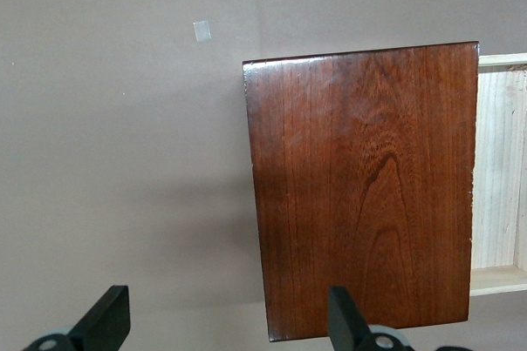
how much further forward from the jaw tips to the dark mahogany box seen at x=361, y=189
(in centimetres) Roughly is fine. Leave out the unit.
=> 23
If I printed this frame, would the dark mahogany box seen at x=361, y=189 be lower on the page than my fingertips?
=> no
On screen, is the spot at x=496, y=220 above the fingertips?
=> yes
